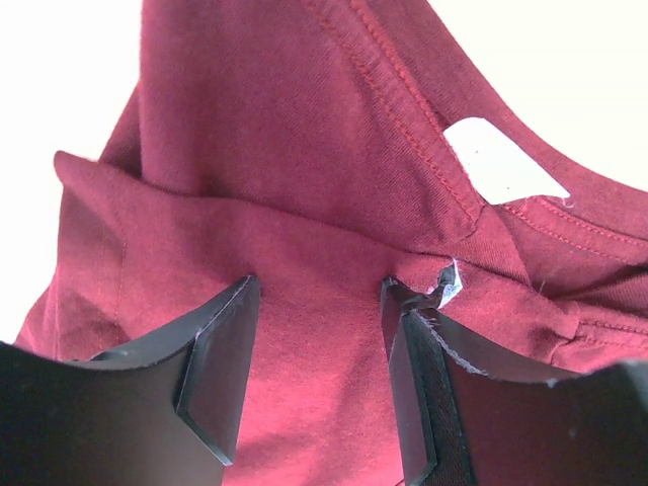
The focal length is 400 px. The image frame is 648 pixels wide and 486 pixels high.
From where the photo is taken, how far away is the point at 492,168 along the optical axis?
131 millimetres

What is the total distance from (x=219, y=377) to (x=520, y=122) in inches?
4.55

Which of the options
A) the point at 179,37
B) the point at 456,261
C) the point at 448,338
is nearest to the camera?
the point at 448,338

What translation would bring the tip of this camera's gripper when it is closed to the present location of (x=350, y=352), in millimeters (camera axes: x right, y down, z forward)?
(13, 28, 17)

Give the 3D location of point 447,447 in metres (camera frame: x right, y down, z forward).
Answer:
(0.022, 0.038, 0.072)

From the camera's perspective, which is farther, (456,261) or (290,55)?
(456,261)

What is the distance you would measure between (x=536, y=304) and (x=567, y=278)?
0.051ft

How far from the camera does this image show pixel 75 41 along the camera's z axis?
11.9 centimetres

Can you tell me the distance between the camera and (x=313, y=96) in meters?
0.13

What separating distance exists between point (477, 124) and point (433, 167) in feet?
0.06

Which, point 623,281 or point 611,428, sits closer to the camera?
point 611,428

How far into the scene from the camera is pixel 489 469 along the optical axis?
60mm

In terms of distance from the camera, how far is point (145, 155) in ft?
0.45

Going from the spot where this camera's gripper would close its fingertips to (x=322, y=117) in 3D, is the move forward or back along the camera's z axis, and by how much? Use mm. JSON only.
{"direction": "back", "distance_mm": 20}

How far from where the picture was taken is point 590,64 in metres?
0.12

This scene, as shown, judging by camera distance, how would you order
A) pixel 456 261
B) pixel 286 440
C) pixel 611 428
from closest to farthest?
pixel 611 428
pixel 456 261
pixel 286 440

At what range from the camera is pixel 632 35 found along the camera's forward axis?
0.11 metres

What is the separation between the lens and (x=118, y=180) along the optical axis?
13.9 cm

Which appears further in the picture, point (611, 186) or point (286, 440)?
point (286, 440)

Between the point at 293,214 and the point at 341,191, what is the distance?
20mm

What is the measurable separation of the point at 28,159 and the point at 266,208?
84 millimetres

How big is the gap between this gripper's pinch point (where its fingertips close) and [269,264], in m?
0.02

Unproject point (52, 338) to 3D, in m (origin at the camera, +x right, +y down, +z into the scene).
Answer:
(-0.127, 0.045, 0.182)

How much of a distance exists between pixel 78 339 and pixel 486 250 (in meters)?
0.17

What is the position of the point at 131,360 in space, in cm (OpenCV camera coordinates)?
(-3.5, 2.2, 7.2)

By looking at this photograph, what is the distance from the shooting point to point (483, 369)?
74mm

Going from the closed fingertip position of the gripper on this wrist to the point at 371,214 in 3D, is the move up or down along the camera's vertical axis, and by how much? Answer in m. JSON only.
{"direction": "up", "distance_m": 0.028}
